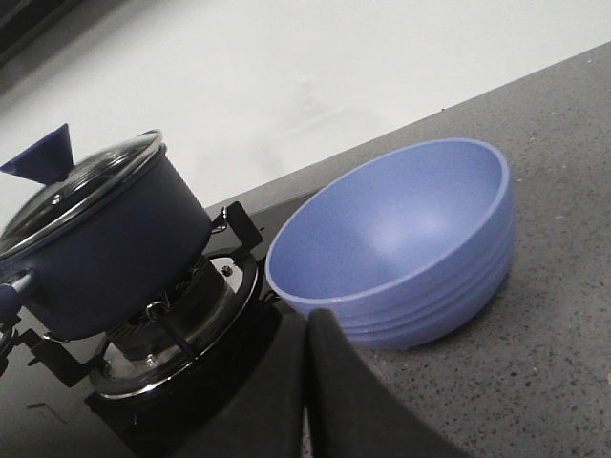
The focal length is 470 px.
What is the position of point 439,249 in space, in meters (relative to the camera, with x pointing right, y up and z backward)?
(0.088, -0.021, -0.316)

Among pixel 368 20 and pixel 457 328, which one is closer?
pixel 457 328

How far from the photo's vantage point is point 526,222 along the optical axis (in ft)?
1.02

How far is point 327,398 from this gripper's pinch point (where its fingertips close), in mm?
42

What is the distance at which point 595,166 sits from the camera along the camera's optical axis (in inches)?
12.62

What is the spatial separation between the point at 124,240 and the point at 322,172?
0.992 feet

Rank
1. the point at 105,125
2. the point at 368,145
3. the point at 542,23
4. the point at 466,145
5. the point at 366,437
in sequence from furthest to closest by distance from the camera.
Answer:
the point at 105,125 > the point at 368,145 > the point at 542,23 > the point at 466,145 > the point at 366,437

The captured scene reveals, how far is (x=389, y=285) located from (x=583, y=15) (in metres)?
0.44

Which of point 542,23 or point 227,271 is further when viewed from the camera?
point 542,23

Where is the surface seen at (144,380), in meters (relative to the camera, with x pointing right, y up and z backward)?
(-0.127, -0.125, -0.364)

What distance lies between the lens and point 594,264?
25.3 cm

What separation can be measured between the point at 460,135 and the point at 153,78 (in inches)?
15.26

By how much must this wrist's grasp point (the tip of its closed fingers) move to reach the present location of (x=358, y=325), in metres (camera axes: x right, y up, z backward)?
(0.023, -0.019, -0.107)

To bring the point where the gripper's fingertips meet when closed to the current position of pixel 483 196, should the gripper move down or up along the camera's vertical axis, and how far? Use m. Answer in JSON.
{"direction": "up", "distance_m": 0.046}

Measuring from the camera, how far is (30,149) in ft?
1.17

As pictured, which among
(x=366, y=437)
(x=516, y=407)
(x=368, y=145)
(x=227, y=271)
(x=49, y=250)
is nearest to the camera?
(x=366, y=437)

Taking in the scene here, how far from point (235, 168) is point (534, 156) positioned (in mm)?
398

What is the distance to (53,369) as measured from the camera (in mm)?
411

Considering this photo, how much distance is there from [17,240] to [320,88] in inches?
14.62

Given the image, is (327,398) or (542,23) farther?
(542,23)

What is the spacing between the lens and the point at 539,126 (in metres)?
0.41

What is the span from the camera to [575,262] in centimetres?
26.0

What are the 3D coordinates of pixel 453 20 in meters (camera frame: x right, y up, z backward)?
(0.155, 0.212, -0.503)

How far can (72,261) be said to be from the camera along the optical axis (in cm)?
31.9

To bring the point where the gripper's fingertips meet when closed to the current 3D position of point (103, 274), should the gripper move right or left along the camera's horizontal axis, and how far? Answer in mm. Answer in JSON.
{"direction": "left", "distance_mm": 144}

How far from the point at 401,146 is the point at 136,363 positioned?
1.124ft

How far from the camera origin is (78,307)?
334 mm
